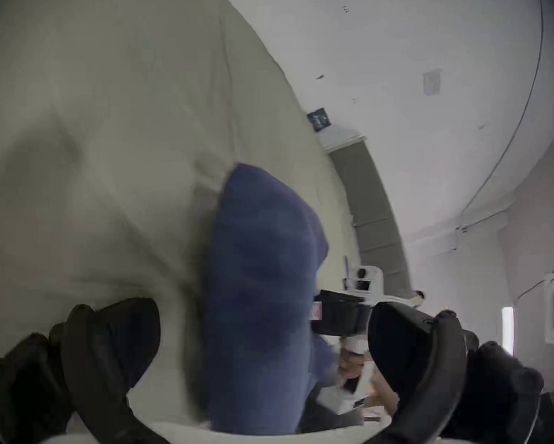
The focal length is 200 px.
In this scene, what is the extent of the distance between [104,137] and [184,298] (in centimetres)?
9.9

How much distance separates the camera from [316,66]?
0.874 metres

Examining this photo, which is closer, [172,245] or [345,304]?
[172,245]

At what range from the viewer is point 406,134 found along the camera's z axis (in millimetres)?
1378

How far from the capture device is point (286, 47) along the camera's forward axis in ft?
2.491

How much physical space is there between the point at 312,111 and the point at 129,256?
134.6cm

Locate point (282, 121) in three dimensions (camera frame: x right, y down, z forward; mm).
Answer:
(14, -232, 430)

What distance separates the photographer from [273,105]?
39.8 cm

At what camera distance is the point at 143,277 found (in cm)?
8.3

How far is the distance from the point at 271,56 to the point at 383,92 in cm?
78.2

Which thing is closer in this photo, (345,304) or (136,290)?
(136,290)

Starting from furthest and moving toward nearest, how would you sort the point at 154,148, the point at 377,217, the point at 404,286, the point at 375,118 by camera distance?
the point at 375,118
the point at 377,217
the point at 404,286
the point at 154,148

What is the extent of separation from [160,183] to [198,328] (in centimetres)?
8.9

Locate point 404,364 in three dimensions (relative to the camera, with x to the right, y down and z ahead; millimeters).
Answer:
(47, 53, 53)

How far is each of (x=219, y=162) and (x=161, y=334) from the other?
0.141 metres

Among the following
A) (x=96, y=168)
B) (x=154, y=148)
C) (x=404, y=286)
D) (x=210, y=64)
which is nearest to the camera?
(x=96, y=168)

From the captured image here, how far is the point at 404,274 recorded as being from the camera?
0.941 meters

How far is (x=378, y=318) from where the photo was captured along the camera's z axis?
0.080m

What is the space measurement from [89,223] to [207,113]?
5.80 inches

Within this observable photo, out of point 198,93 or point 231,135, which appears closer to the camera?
point 198,93

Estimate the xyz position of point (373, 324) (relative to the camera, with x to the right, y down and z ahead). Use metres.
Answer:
(0.046, 0.049, 0.082)

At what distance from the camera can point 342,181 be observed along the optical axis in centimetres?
129.3

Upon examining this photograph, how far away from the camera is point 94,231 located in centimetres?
6.4
